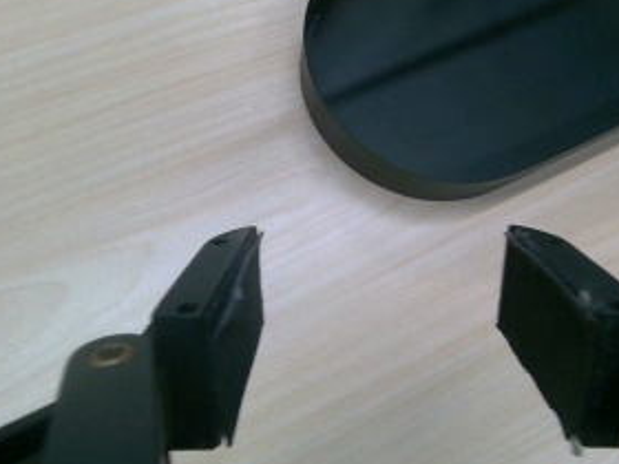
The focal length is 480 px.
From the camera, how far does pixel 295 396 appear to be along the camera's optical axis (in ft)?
0.734

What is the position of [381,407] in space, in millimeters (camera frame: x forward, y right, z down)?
(225, 34, 83)

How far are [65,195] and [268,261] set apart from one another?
0.104 m

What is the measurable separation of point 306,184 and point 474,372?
12.6cm

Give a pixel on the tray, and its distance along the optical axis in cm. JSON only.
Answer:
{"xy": [354, 146], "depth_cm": 23.4}

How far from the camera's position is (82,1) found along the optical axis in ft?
0.880

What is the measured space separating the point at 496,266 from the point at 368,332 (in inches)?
3.03

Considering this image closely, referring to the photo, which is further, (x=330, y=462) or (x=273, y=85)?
(x=273, y=85)

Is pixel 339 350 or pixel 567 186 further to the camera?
pixel 567 186

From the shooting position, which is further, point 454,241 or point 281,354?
point 454,241

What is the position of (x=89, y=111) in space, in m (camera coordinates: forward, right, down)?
(0.253, -0.113, -0.062)

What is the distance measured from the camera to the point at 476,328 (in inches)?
9.36

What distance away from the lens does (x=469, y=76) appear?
0.274 metres

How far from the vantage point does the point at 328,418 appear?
0.222m

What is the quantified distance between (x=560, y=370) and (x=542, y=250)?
0.075 feet

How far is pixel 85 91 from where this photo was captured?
25.5 cm

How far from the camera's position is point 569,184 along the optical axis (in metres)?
0.262

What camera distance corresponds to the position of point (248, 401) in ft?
0.727
